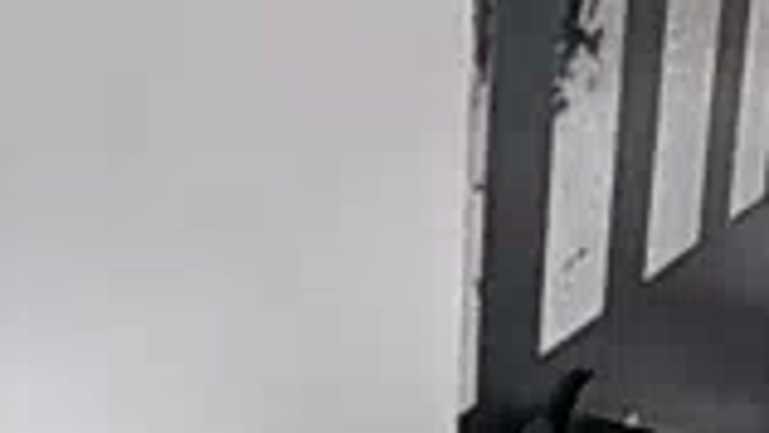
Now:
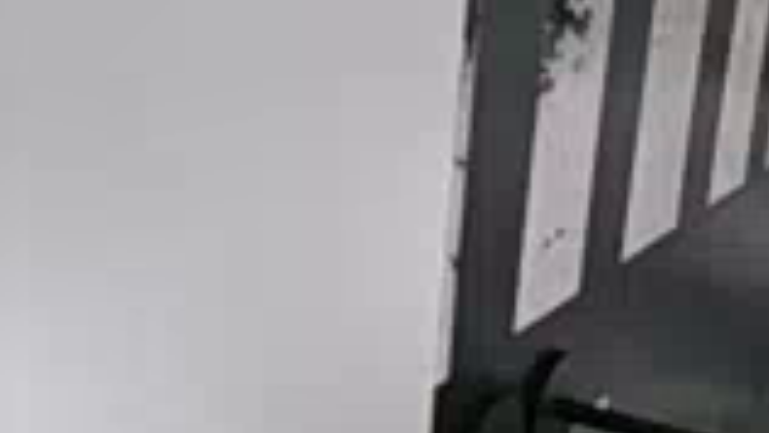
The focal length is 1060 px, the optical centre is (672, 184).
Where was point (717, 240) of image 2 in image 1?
[739, 255]
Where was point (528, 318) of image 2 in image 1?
[553, 340]
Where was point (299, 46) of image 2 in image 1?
[304, 58]
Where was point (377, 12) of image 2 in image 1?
[383, 22]
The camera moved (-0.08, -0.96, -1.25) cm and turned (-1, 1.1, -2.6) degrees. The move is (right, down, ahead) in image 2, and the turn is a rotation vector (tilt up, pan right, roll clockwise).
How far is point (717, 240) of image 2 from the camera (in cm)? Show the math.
Match in image 1: (739, 255)
Lens distortion: small
Corrected for the turn = (739, 255) rotated by (1, -1.1, 2.6) degrees = (716, 239)
Disparity in x = 716 − 717 = -1 px, too small to triangulate
Estimated depth ≈ 456.9 cm
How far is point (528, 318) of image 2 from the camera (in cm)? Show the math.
Match in image 1: (553, 340)
Lens distortion: small
Corrected for the turn = (553, 340) rotated by (1, -1.1, 2.6) degrees = (526, 315)
Disparity in y = 315 − 318 = -3 px, too small to triangulate
Estimated depth ≈ 277.8 cm
